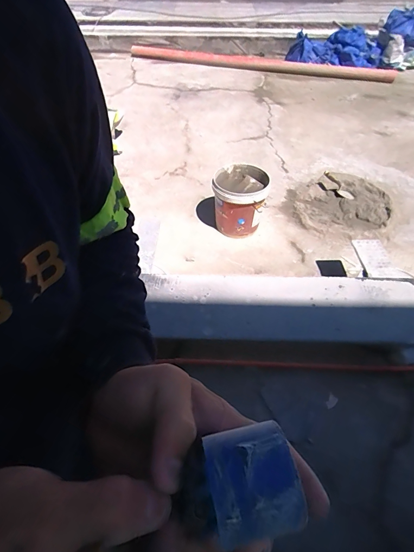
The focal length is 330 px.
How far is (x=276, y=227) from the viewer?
1.85 m

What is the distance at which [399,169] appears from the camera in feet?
7.03

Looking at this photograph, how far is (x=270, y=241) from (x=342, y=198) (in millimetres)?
607

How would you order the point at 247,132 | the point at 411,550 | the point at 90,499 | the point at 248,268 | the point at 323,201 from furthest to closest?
the point at 247,132
the point at 323,201
the point at 248,268
the point at 411,550
the point at 90,499

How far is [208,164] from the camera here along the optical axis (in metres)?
2.17

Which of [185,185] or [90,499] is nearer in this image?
[90,499]

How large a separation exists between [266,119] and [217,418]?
2.85 m

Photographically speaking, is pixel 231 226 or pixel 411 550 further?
pixel 231 226

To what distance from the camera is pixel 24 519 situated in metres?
0.14

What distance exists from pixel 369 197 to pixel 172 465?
215.5 cm

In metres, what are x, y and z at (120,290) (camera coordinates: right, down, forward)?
(-0.079, 0.010, 0.301)

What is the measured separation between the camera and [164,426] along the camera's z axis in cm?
17.8

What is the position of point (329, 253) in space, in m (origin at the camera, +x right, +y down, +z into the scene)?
(0.652, -0.131, 1.734)

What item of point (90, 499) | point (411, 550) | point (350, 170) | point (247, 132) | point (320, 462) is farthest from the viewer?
point (247, 132)

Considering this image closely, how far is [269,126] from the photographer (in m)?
2.59

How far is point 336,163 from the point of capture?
2.29m

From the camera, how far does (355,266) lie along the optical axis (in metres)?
1.67

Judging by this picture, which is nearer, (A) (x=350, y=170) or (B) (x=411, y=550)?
(B) (x=411, y=550)

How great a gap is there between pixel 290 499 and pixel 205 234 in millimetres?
1714

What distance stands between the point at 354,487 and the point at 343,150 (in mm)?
2034

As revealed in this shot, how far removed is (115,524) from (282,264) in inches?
62.94

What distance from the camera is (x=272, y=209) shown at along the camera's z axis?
6.466 feet

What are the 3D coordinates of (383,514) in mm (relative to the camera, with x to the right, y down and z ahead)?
(526, 700, 1033)
